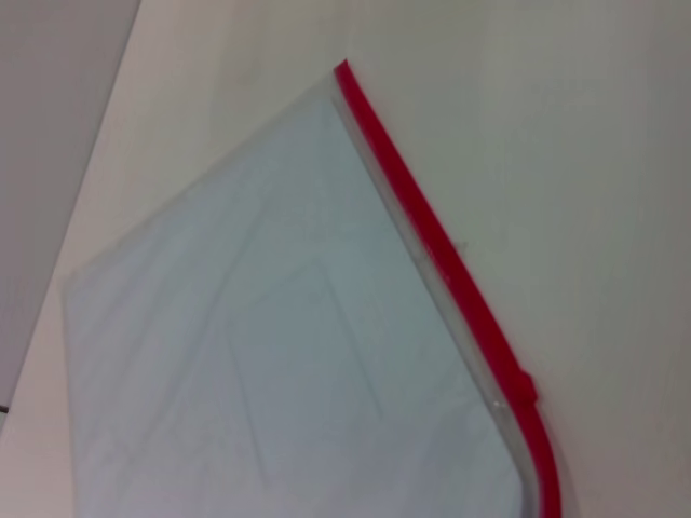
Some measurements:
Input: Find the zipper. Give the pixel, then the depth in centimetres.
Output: x=443, y=253, 29.8 cm
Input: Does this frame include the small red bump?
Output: yes
